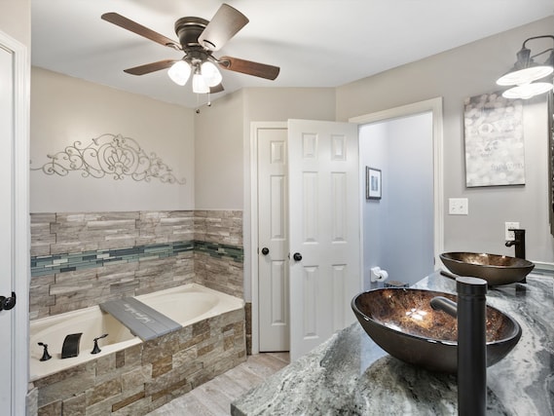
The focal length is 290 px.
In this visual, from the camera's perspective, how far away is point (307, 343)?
8.22 feet

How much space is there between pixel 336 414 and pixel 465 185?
1948 mm

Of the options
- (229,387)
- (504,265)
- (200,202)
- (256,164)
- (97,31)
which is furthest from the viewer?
(200,202)

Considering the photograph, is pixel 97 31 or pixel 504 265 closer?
pixel 504 265

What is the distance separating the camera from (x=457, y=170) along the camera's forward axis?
200 cm

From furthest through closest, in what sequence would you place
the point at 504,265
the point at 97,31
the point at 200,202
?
1. the point at 200,202
2. the point at 97,31
3. the point at 504,265

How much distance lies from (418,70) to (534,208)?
4.12ft

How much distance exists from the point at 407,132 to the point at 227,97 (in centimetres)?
220

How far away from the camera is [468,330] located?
1.26 ft

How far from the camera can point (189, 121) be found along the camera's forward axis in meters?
3.33

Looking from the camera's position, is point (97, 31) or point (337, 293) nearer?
point (97, 31)

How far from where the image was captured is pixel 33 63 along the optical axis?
224 centimetres

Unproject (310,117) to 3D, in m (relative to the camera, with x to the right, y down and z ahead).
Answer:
(0.31, -0.86, 2.74)

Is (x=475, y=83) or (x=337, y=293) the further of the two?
(x=337, y=293)

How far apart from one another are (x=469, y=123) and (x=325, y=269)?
1.54 m

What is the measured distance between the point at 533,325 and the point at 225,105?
2816mm

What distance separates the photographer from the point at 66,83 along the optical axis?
2.46 metres

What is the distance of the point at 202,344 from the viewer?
2286 millimetres

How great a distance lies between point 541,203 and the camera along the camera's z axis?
170cm

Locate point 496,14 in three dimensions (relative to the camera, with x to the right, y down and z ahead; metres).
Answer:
(1.28, -1.13, 1.67)

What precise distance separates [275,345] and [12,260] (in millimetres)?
2109

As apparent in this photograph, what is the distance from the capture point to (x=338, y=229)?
2.57m

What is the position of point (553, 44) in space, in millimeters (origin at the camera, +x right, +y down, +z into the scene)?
(1575, -932, 1623)
